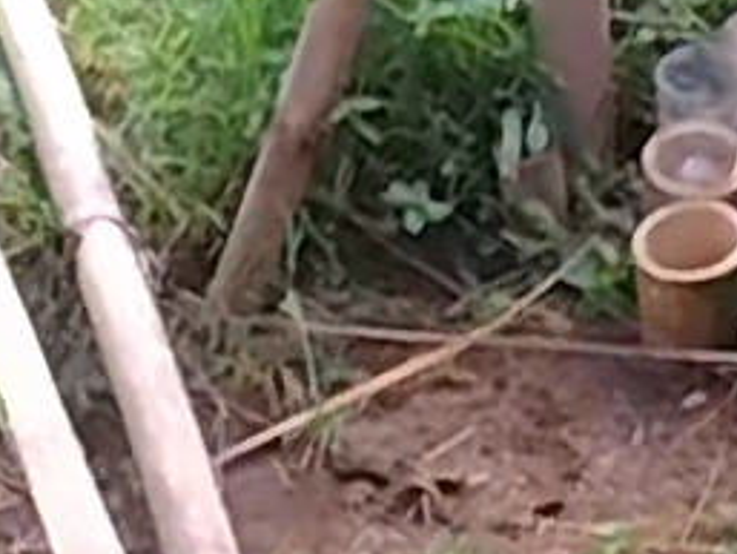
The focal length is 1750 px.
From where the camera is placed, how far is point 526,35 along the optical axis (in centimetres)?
132.1

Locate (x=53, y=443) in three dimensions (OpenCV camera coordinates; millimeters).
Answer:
(-126, 67, 713)

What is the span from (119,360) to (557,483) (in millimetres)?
296

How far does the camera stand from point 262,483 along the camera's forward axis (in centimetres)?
115.5

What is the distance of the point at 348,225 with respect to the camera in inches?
51.75

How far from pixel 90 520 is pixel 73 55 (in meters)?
0.844

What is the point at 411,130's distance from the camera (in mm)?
1301

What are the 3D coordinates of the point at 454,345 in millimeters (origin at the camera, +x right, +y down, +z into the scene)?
(61, 48, 1226)

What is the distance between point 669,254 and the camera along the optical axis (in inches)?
45.61

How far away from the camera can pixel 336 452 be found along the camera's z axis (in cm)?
116.0

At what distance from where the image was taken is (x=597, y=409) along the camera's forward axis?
1162 mm

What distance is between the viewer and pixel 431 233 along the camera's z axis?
4.323 ft

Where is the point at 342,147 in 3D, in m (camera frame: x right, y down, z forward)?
(-0.018, -0.096, 1.311)

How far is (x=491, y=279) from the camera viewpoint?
4.185 feet
